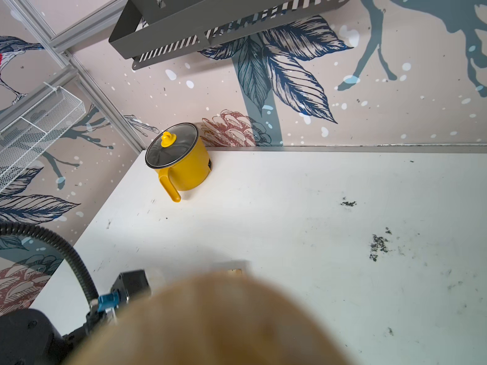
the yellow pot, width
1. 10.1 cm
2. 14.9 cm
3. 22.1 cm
2.
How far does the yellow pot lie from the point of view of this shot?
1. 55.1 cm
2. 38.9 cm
1.
